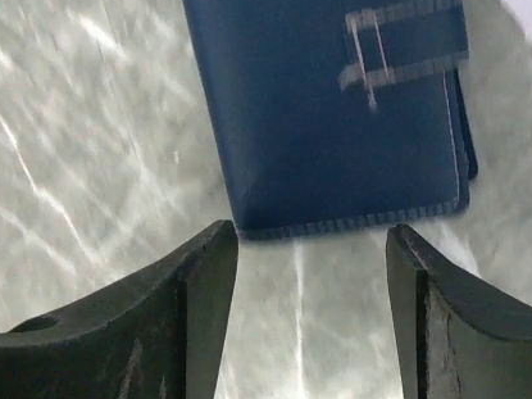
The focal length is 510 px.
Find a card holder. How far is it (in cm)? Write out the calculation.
Location: (330, 40)
Edge pixels: (201, 77), (463, 16)
Apparent span = √((463 - 201)² + (77 - 16)²) = 269 px
True span ≈ 7.8 cm
Depth = focal length · true span / apparent span = 510 · 7.8 / 269 = 14.8 cm
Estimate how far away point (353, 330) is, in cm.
17.1
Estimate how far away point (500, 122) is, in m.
0.16
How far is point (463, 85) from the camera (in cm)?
16.1
